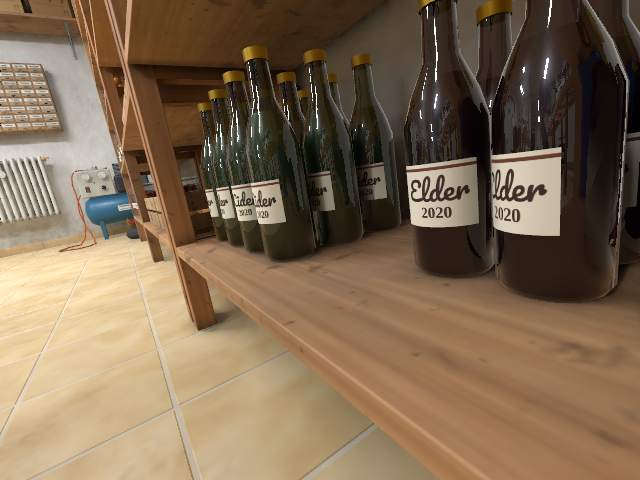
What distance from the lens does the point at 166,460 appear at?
1.228 ft

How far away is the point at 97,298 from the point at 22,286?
2.376 ft

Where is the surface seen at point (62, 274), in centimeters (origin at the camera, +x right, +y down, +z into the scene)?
(-131.6, 17.6, 157.1)

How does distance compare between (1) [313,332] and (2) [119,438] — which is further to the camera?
(2) [119,438]

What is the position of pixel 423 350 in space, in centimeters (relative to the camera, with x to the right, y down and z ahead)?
(6.1, 6.5, 18.1)

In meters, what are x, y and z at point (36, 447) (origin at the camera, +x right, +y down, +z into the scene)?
(-0.395, 0.289, 0.428)

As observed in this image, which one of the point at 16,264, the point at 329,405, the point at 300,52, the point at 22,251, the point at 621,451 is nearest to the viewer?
the point at 621,451

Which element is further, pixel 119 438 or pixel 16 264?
pixel 16 264

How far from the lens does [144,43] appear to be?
512 mm

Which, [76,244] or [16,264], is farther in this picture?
[76,244]

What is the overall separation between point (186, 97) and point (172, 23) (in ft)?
0.793

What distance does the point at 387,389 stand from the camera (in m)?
0.155

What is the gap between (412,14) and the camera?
0.481 m

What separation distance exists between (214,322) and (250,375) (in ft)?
0.809

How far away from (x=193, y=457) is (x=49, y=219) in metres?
3.446

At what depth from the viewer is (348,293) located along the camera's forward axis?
0.279 meters

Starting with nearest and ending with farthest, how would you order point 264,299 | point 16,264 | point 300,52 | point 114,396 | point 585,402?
point 585,402, point 264,299, point 114,396, point 300,52, point 16,264

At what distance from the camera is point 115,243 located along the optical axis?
2444 millimetres

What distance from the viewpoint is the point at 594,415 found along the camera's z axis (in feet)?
0.405

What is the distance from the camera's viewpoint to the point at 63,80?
2806 millimetres

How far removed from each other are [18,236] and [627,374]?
385.0 cm

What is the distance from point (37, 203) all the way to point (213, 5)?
3.319 metres

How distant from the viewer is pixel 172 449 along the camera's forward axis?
0.389 m
